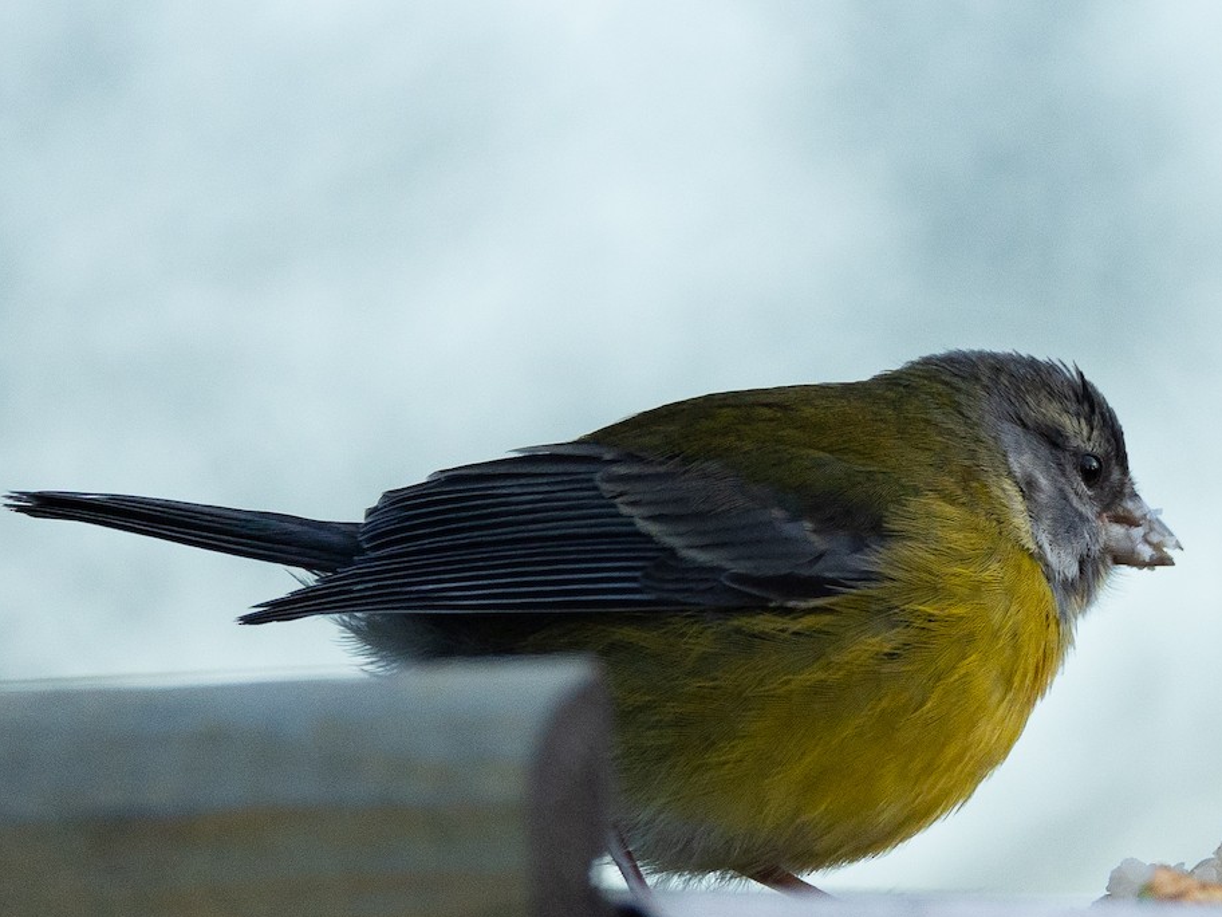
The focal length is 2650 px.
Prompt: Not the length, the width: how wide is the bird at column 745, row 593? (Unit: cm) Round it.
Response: 6 cm wide.

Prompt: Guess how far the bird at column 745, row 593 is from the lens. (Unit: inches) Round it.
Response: It's 13 in away.

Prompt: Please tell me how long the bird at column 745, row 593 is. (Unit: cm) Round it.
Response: Looks like 15 cm.

